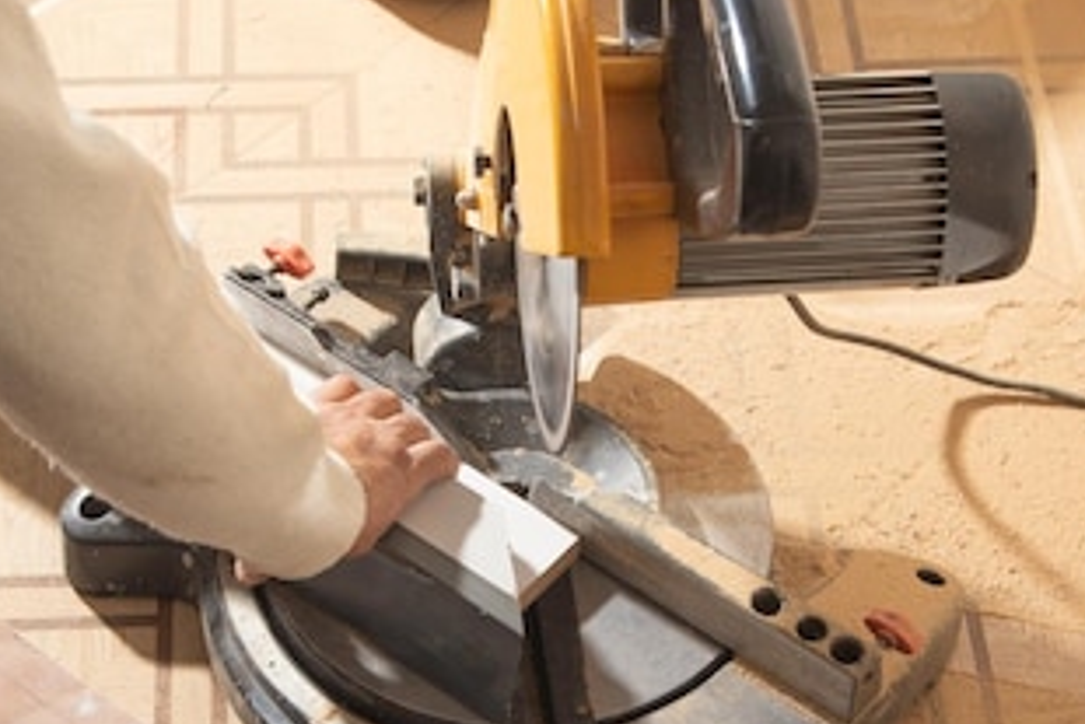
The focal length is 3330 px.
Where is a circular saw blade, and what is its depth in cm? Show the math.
Position in the image: (551, 341)
Edges: (547, 257), (558, 452)
Size in the image = √((558 − 547)² + (452 − 257)²) = 195 px
Actual size ≈ 10.8 cm
Depth = focal length × actual size / size in the image = 3330 × 10.8 / 195 = 184.4 cm
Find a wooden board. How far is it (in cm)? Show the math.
Position in the image: (474, 533)
Edges: (274, 358), (544, 589)
Size in the image = √((544 − 274)² + (589 − 358)²) = 355 px
Actual size ≈ 20.1 cm
Depth = focal length × actual size / size in the image = 3330 × 20.1 / 355 = 188.5 cm
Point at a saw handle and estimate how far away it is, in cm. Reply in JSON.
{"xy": [722, 71], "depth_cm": 163.2}
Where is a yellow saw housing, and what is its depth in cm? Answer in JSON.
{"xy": [568, 124], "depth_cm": 164.7}
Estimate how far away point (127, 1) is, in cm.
240.2
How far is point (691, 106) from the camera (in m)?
1.687
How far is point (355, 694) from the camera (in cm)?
191.9
